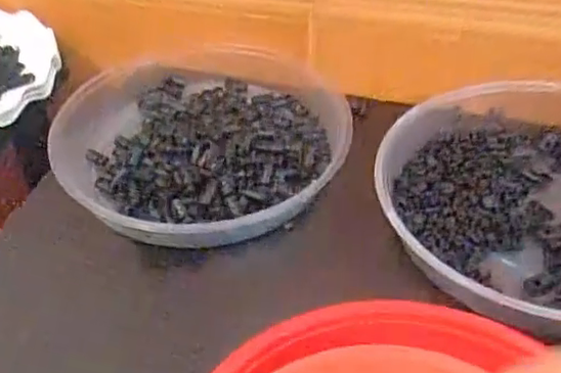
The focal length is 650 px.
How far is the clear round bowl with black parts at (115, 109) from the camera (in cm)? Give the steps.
Edge pixels: (53, 176), (351, 112)
True size ≈ 25.9 cm
Size in the image = √((351 − 53)² + (176 − 112)²) = 305 px
Distance from the camera = focal length × true size ÷ size in the image = 650 × 25.9 ÷ 305 = 55.2 cm
